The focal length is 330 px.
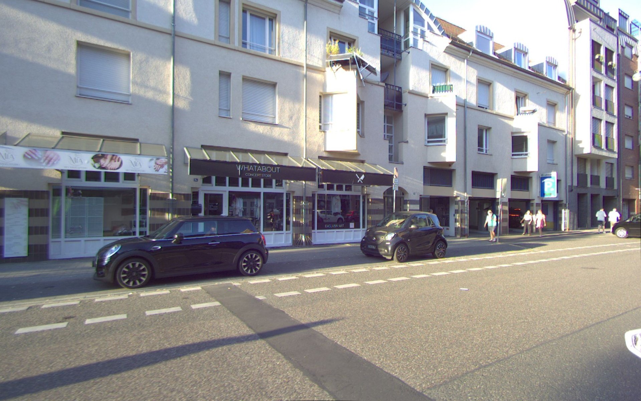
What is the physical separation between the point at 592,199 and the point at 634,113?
461 inches

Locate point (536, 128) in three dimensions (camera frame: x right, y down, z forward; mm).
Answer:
(15272, -5136, 23509)

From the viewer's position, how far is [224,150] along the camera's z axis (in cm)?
1243

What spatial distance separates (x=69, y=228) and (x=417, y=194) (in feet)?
53.5

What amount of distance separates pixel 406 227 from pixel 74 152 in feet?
32.1

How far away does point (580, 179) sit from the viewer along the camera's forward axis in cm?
2696

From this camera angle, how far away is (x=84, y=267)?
28.0 feet

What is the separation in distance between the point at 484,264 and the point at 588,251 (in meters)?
6.11

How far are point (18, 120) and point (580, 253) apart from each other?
18.4 meters

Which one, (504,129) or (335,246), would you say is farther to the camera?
(504,129)

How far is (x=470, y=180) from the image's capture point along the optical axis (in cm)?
2008

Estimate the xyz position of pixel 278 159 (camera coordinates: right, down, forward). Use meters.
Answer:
(-1.84, -1.73, 13.59)

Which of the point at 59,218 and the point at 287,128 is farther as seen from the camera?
the point at 287,128

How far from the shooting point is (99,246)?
1056 cm

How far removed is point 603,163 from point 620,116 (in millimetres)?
5569

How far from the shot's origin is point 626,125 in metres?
31.6

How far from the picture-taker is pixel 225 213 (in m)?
12.6

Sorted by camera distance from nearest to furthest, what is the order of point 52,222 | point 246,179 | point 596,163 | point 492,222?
1. point 52,222
2. point 246,179
3. point 492,222
4. point 596,163

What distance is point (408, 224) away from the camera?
1059cm

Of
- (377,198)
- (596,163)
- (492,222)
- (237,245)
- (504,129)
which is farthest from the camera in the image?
(596,163)

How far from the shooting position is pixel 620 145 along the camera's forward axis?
3082cm

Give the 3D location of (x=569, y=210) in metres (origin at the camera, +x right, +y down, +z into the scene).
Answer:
(19.43, 0.55, 25.88)

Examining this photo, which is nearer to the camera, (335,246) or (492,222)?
(335,246)
